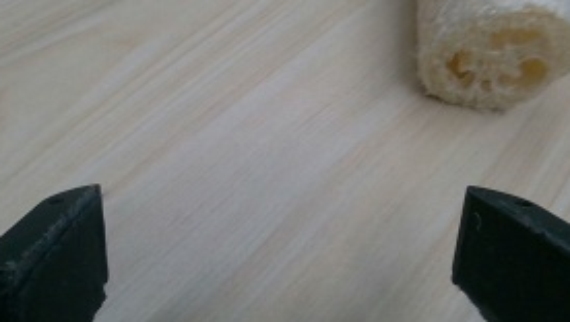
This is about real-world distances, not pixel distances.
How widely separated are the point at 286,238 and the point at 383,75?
8.2 cm

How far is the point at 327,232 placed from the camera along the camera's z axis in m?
0.141

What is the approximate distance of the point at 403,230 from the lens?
0.144 metres

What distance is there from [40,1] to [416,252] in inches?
7.08

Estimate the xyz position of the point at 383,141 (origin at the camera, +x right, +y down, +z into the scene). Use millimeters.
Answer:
(34, -7, 163)

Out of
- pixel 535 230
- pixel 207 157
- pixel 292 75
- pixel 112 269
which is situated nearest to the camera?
pixel 535 230

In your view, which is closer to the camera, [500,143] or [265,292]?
[265,292]

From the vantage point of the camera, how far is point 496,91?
166 millimetres

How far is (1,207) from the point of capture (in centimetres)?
13.1

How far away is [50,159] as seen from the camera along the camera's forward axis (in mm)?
143

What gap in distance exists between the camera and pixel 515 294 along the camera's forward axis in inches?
3.16

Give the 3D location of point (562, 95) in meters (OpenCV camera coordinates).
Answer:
(0.108, -0.025, 0.187)

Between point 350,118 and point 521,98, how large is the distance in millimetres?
60

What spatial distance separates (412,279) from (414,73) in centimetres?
8.6

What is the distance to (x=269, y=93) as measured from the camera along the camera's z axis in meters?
0.170

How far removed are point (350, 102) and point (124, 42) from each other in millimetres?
92

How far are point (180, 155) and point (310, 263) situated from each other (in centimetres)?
5.6

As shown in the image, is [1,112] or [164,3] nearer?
[1,112]

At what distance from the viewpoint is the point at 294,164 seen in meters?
0.153

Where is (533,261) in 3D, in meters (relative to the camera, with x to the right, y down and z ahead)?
(0.041, 0.017, 0.077)

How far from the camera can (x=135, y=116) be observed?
156 millimetres

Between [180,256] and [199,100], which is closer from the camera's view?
[180,256]

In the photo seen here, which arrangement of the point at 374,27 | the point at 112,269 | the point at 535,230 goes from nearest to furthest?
the point at 535,230 → the point at 112,269 → the point at 374,27
